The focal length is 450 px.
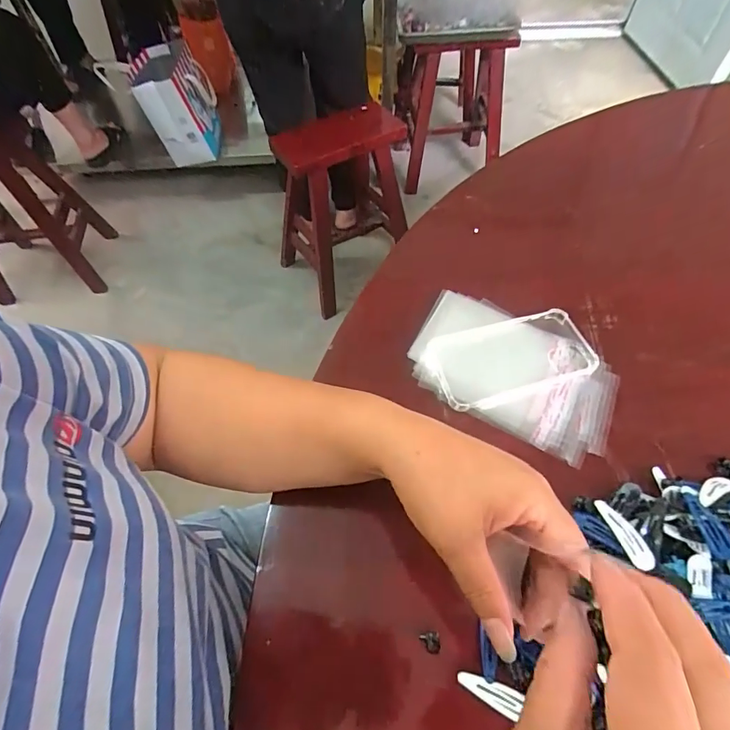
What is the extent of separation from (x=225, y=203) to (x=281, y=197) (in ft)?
0.842

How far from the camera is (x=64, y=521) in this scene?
0.668 feet

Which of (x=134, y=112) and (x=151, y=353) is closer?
(x=151, y=353)

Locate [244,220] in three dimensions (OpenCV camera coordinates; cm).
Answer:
(-48.8, -58.3, 176.9)

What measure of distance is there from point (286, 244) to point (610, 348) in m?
1.297

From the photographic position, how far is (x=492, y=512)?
0.242m

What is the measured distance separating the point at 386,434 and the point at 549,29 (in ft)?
8.837

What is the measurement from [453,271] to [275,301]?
4.106ft

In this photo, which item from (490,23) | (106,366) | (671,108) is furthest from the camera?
(490,23)

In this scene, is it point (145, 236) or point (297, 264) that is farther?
point (145, 236)

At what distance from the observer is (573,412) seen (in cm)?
36.2

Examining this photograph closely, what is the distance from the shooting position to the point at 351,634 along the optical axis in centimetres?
39.3

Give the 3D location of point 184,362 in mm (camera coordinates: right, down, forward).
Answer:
(-139, -3, 342)

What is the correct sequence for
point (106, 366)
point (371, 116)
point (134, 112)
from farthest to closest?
1. point (134, 112)
2. point (371, 116)
3. point (106, 366)

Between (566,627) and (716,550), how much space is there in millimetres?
173

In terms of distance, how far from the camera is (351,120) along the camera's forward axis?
3.990 feet

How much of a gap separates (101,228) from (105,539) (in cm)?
184.5

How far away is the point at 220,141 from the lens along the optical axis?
1.710 meters

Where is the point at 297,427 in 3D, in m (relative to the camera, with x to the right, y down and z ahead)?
(-0.046, 0.041, 0.301)

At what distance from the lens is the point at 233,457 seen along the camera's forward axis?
320 millimetres

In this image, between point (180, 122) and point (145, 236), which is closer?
point (180, 122)

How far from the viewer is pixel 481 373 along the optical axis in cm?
37.2

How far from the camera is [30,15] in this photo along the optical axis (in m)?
1.761
